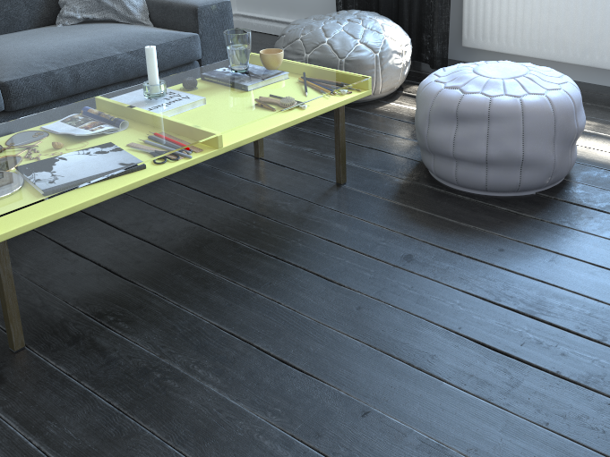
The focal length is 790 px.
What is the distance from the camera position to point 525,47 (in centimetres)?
391

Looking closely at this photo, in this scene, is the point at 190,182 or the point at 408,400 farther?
the point at 190,182

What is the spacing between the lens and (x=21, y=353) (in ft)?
6.73

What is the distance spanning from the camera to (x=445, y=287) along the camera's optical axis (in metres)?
2.21

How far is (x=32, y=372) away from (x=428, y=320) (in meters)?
0.97

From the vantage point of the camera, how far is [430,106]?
2.71m

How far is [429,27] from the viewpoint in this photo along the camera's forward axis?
4084 mm

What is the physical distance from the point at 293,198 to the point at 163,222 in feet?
1.47

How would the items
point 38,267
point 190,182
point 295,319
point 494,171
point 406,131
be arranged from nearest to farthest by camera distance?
point 295,319 < point 38,267 < point 494,171 < point 190,182 < point 406,131

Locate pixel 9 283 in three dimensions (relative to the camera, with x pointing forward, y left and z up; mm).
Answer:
(1979, 705, -124)

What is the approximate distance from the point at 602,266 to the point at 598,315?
0.26 m

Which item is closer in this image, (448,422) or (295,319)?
(448,422)

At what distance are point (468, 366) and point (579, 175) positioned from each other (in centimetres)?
122

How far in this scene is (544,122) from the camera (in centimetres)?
256

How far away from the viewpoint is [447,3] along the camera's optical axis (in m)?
3.96

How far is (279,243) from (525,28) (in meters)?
2.11

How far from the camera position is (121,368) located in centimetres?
197

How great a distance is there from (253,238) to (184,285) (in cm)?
32

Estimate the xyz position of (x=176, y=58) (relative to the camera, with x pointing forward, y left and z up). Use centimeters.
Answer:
(350, 57, 76)

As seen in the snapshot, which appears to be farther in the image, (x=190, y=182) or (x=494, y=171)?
(x=190, y=182)

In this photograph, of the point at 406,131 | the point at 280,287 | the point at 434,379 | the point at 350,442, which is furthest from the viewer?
the point at 406,131

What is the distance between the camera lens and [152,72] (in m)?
2.53

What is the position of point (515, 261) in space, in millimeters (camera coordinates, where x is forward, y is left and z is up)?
(2318, -616, -97)
